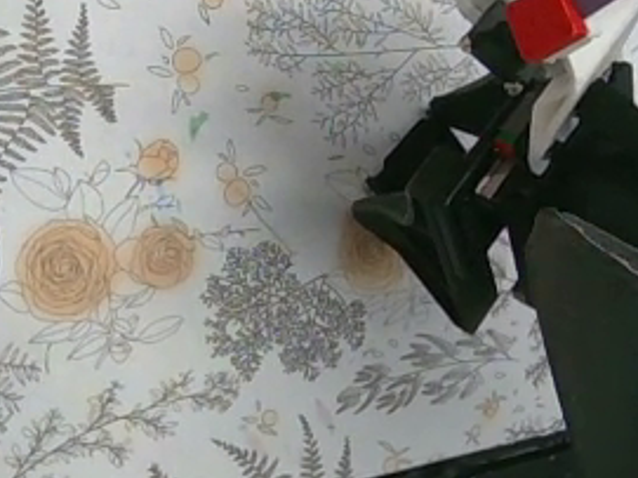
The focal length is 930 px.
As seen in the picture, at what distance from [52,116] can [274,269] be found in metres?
0.12

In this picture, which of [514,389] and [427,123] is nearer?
[427,123]

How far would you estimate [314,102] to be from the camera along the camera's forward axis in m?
0.42

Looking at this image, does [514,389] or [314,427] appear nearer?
[314,427]

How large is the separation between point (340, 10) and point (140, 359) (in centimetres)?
17.8

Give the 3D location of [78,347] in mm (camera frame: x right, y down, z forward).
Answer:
(-96, 43, 373)

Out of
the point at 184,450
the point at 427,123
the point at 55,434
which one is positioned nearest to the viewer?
the point at 55,434

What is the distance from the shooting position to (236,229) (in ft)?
1.32

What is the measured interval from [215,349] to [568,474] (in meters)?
0.23

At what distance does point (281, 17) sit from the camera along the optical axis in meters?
0.40

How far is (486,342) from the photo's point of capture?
1.587ft

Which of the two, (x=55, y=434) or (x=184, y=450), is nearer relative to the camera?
(x=55, y=434)

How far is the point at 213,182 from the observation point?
0.40 meters

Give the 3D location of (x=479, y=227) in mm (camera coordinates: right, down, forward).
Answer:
(58, -5, 341)

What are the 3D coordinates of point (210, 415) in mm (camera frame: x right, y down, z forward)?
(-47, 75, 407)

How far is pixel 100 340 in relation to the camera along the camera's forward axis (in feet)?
1.24

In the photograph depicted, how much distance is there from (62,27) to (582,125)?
0.20m

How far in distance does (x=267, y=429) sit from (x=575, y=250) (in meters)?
0.30

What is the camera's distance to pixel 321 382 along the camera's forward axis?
43.4cm

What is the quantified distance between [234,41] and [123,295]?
117 millimetres

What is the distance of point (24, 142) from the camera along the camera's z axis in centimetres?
35.2

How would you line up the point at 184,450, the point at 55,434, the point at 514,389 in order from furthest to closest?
1. the point at 514,389
2. the point at 184,450
3. the point at 55,434

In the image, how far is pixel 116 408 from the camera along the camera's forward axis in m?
0.39
